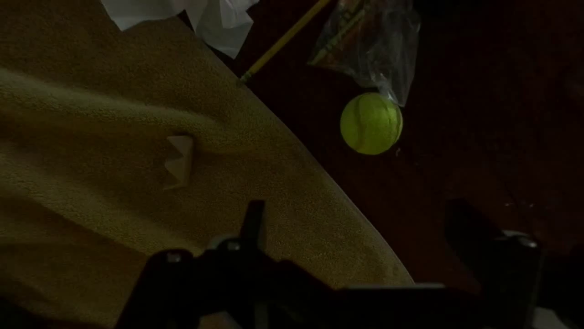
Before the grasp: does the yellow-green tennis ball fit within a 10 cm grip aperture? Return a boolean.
true
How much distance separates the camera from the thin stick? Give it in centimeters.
33.1 cm
